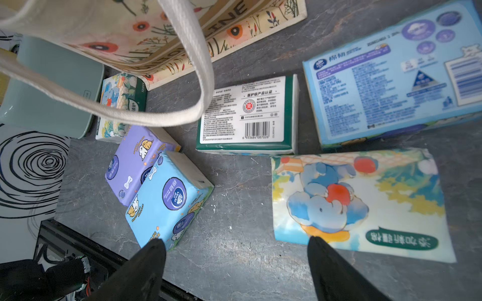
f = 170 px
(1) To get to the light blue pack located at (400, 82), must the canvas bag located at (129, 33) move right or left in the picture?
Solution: right
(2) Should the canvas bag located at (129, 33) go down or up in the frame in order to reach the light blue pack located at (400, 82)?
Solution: down
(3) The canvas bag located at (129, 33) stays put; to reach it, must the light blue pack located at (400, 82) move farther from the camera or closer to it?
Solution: farther
